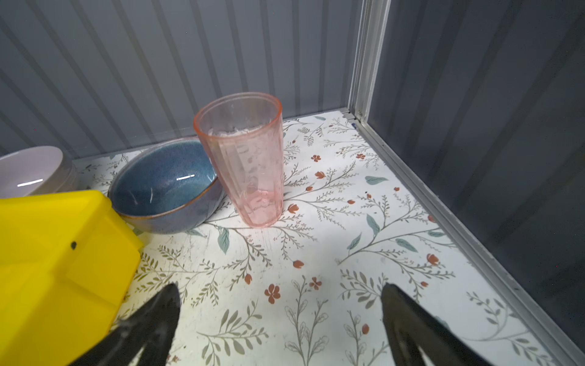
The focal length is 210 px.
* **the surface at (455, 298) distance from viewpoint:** 19.5 cm
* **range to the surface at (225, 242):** 26.1 cm
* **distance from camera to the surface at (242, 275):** 22.9 cm
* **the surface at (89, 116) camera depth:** 41.2 cm
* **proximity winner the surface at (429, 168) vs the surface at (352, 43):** the surface at (429, 168)
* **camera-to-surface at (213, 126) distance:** 21.3 cm
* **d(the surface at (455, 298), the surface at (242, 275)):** 21.2 cm
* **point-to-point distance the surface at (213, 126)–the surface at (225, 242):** 13.5 cm
